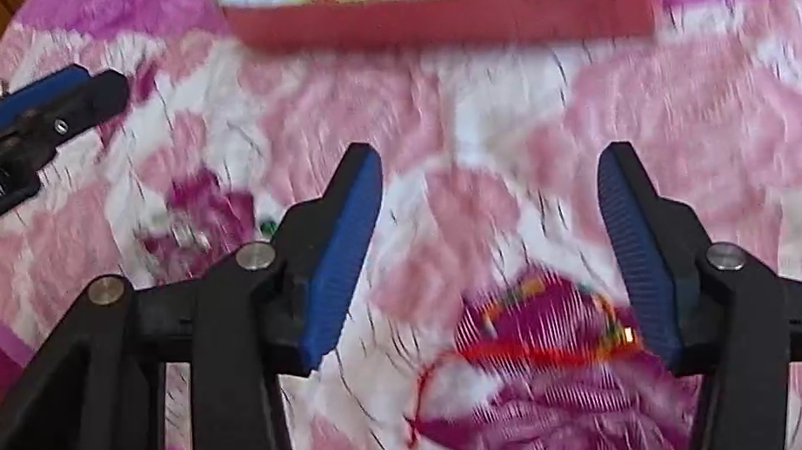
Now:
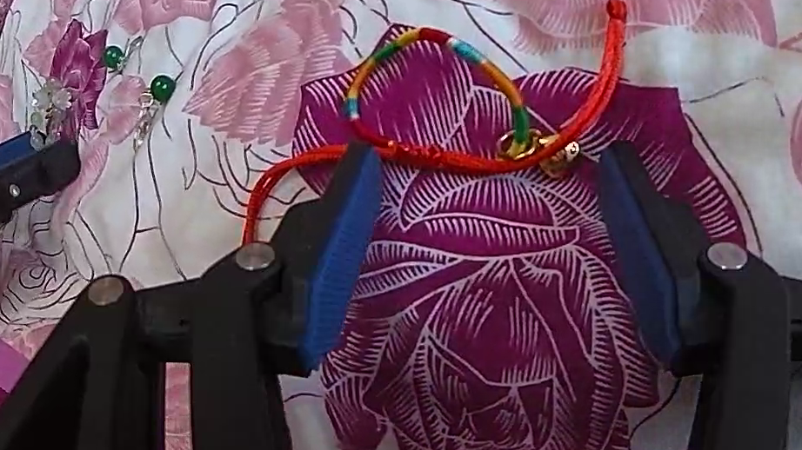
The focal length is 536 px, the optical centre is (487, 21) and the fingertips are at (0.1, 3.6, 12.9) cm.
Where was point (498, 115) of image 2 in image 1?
[597, 327]
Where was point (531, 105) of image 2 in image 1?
[618, 320]
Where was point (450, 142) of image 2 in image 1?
[565, 345]
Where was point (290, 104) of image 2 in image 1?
[452, 307]
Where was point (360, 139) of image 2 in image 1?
[507, 339]
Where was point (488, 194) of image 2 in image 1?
[585, 376]
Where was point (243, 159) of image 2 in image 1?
[412, 338]
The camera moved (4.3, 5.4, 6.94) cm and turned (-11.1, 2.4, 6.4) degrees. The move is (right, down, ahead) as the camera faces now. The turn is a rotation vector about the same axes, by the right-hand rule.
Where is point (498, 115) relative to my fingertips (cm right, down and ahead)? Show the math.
Match in image 1: (597, 327)
Lens distortion: too large to triangulate
Estimated depth: about 12.1 cm
Right of the camera = (x - centre x) * depth / focal length = (498 - 487) * 12.1 / 536 = 0.2 cm
Down from the camera = (y - centre y) * depth / focal length = (115 - 21) * 12.1 / 536 = 2.1 cm
Offset = (right, down, depth) - fingertips = (0.2, 2.1, 12.1) - (0.1, 3.6, 12.9) = (0.1, -1.5, -0.8) cm
If I closed now, would that point be between the fingertips? maybe
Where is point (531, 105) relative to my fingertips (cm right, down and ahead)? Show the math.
Match in image 1: (618, 320)
Lens distortion: too large to triangulate
Estimated depth: about 12.0 cm
Right of the camera = (x - centre x) * depth / focal length = (531 - 487) * 12.0 / 536 = 1.0 cm
Down from the camera = (y - centre y) * depth / focal length = (105 - 21) * 12.0 / 536 = 1.9 cm
Offset = (right, down, depth) - fingertips = (1.0, 1.9, 12.0) - (0.1, 3.6, 12.9) = (0.9, -1.7, -0.9) cm
If I closed now, would that point be between the fingertips? no
